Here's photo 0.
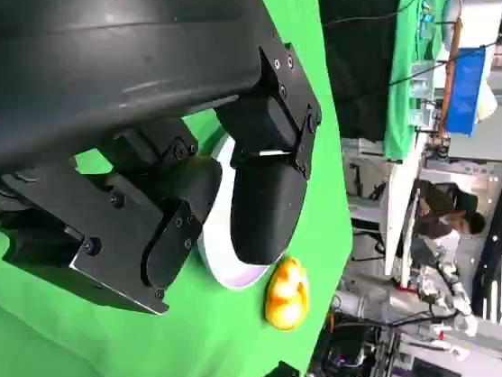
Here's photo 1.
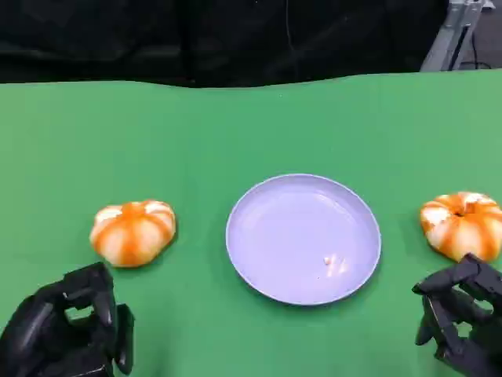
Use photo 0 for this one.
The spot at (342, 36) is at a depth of 33 inches.
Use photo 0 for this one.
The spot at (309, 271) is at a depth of 27 inches.
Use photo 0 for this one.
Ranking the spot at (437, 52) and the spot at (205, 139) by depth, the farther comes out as the spot at (437, 52).
